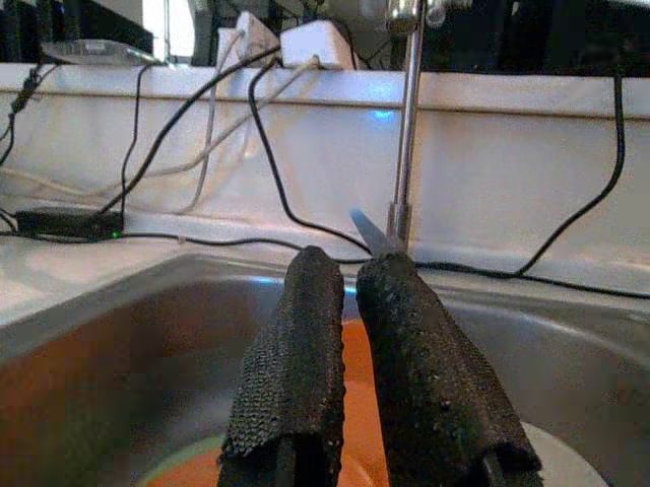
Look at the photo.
which is deeper point [233, 298] or point [257, 217]

That's point [257, 217].

Distance of point [395, 206] from the lens, in metres? A rough figure will do.

Roughly 0.45 m.

What's the distance from my viewpoint to point [27, 151], in metres? A rough figure will do.

The depth is 0.62 m.

Give me the range from the camera to point [598, 258]. I need it in metres. A rough figure will do.

Its depth is about 0.47 m.

Tell me how far into the scene point [79, 95] sits, measured from the camera. I need it in metres. A rough figure will do.

Looks like 0.58 m.

Depth estimate for point [452, 385], please. I need it in metres. A rough figure will do.

The camera is 0.06 m from point [452, 385].

Work out how far point [598, 258] is from point [395, 206]. I need it in metres. A rough figure will do.

Close to 0.24 m.

